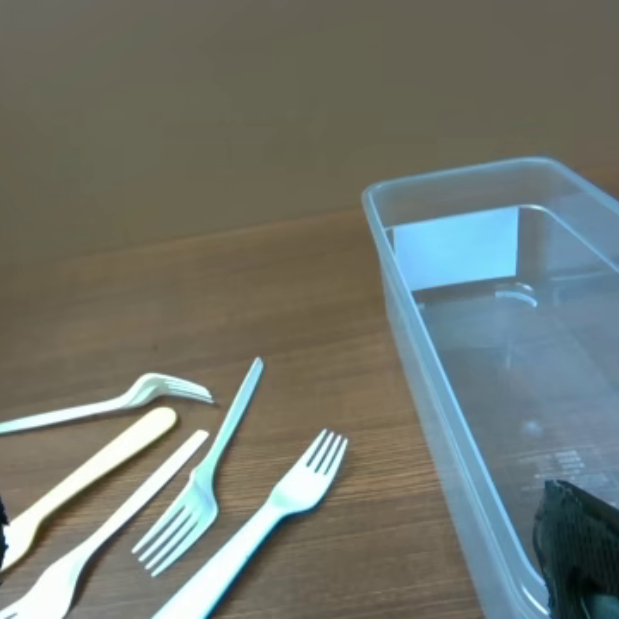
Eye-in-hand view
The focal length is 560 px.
Seen from the wrist camera, the white handle at (155, 423) is offset from the fingertips by eight centimetres left.
Measured along the approach axis, the fingertips are short of the white handle at (155, 423) by twenty-three centimetres.
